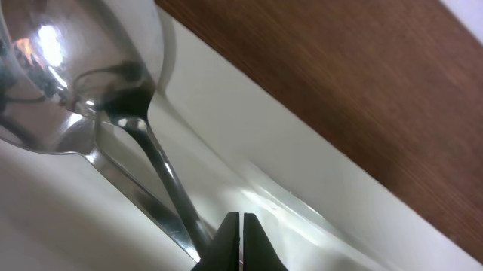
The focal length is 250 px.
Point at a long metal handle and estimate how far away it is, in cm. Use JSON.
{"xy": [161, 215], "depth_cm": 11.5}
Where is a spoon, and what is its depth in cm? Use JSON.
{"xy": [72, 66], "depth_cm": 9.9}
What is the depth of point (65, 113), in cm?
10.2
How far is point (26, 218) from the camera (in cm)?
10.6
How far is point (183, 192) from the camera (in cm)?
11.6
